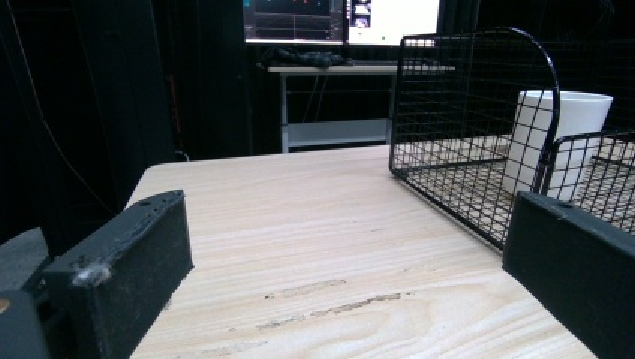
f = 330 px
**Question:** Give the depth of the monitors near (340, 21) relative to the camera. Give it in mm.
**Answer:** 1863 mm.

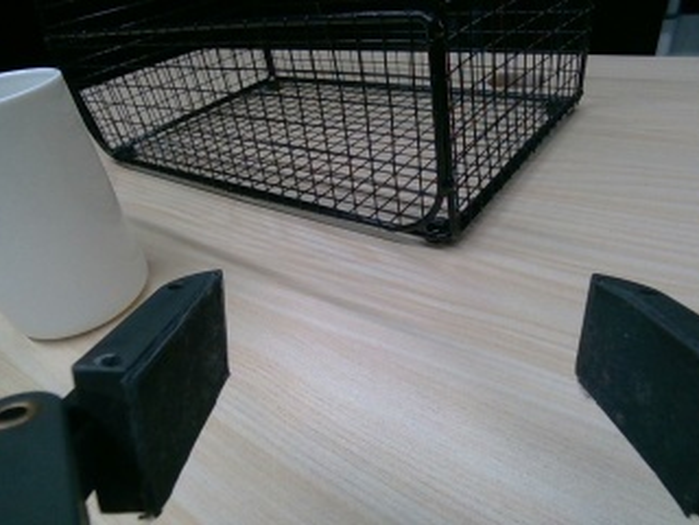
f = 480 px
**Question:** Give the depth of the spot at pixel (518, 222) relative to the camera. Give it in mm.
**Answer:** 239 mm.

